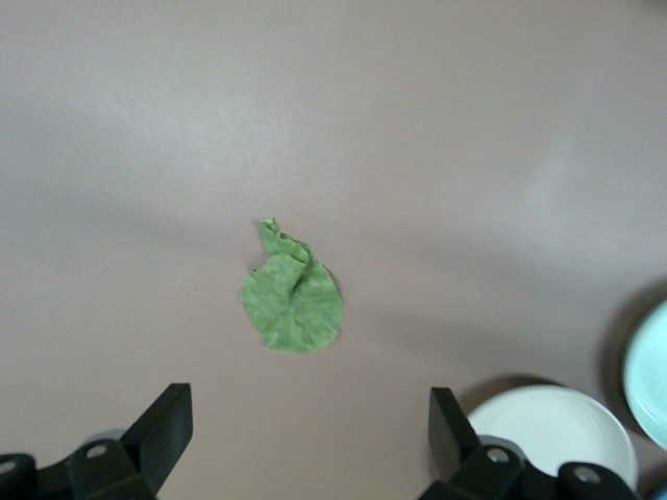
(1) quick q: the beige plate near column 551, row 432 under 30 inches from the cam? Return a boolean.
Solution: True
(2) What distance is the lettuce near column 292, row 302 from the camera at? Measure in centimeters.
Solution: It's 43.4 centimeters away.
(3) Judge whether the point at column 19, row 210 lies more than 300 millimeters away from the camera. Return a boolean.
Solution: True
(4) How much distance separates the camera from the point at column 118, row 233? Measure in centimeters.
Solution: Estimated at 43.6 centimeters.
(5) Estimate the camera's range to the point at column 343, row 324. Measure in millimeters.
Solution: About 441 millimeters from the camera.
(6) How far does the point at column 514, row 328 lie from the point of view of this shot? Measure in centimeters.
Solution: Approximately 43.3 centimeters.
